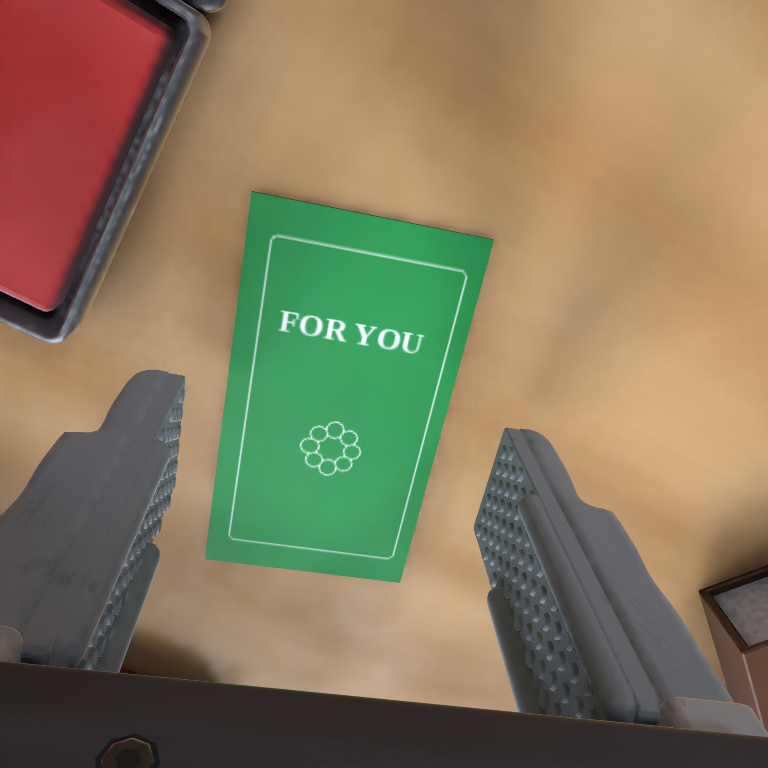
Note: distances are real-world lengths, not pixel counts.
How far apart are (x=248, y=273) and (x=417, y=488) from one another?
0.235 feet

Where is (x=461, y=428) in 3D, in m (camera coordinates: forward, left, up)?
(0.177, -0.020, -0.012)

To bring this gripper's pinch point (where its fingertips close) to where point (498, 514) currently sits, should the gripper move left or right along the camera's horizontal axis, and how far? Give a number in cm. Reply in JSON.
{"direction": "right", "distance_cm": 3.4}

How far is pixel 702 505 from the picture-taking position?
0.632 feet

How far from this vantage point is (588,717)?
94 mm

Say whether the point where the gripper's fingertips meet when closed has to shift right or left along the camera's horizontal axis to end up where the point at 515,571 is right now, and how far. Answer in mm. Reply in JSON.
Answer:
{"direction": "right", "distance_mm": 35}

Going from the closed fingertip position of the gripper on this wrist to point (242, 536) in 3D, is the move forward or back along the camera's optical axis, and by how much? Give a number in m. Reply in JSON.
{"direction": "forward", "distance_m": 0.033}

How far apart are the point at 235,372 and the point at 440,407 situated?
0.051 metres

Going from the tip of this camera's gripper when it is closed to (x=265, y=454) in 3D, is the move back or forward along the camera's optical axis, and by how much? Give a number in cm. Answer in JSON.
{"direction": "forward", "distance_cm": 2.3}

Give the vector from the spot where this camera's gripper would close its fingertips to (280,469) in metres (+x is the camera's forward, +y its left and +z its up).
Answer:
(0.025, 0.017, -0.006)

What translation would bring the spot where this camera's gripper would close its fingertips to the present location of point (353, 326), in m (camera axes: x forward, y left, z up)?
(0.010, -0.003, 0.030)

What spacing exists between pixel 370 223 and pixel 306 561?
9.5 centimetres

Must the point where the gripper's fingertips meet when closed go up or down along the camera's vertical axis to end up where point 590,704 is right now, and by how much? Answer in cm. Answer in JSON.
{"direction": "down", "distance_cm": 2.9}

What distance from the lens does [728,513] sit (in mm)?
194

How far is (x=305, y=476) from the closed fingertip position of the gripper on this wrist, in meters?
0.029

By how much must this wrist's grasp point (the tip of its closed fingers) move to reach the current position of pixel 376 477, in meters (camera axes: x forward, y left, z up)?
(0.028, -0.008, -0.009)

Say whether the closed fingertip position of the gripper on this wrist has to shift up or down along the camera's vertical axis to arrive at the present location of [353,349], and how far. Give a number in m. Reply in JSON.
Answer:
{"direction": "up", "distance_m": 0.024}

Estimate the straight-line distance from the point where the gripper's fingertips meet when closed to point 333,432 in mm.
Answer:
22

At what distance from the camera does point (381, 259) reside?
0.156 m

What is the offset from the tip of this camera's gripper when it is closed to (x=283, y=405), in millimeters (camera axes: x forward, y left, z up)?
(17, 15, 11)
